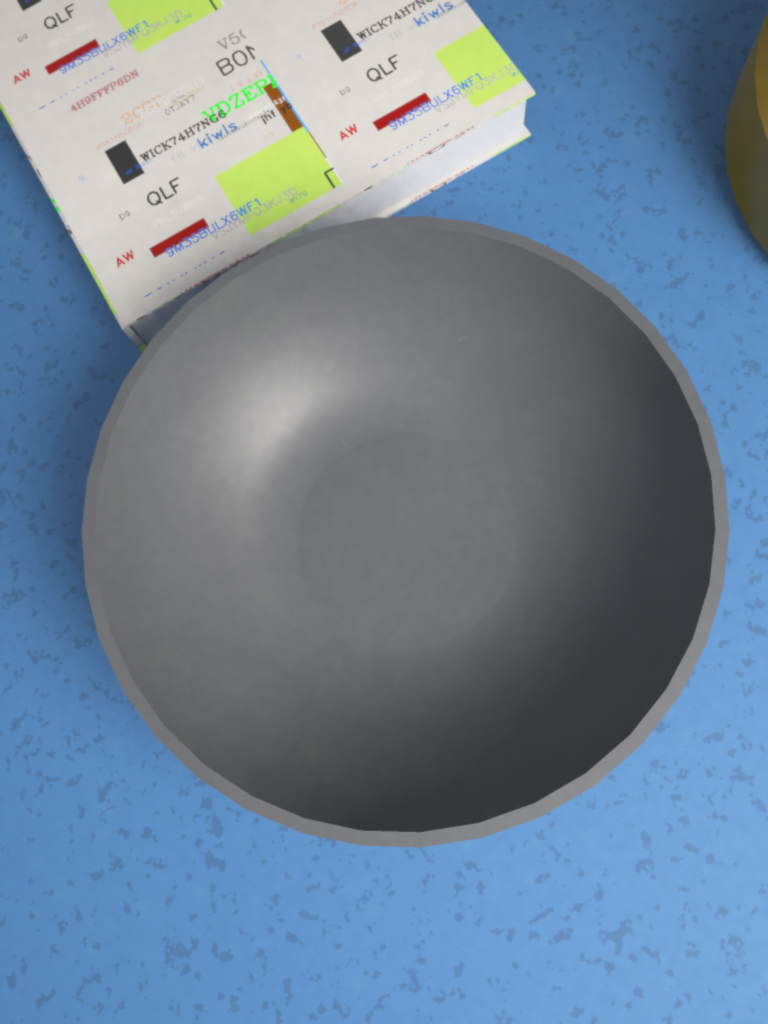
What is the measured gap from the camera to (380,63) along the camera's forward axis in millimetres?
254

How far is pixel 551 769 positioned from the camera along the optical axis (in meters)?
0.189

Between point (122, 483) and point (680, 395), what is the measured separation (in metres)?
0.136

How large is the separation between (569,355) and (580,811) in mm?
117

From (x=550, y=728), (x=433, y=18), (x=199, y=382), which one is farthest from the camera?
(x=433, y=18)

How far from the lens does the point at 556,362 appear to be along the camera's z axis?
22.5 centimetres

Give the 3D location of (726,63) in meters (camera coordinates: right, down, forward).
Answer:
(0.106, -0.139, 0.265)

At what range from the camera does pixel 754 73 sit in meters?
0.229

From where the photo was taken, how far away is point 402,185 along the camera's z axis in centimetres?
25.6

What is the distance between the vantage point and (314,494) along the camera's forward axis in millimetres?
240

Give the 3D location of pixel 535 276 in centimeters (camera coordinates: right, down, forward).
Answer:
(3.8, -5.9, 21.4)

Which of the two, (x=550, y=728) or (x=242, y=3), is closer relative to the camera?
(x=550, y=728)

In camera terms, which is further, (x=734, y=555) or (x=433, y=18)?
(x=433, y=18)

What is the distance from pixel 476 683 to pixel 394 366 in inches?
3.54

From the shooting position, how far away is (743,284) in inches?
9.75

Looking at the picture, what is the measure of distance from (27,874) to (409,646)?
0.118 m

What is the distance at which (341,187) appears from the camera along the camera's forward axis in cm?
24.5

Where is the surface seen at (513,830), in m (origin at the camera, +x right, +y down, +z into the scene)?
(0.033, 0.081, 0.219)

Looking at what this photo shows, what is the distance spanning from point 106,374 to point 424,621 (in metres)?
0.122

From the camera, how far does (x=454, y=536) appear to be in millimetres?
234

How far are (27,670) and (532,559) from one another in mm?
144

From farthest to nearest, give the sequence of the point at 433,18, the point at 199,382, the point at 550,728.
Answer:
the point at 433,18
the point at 199,382
the point at 550,728
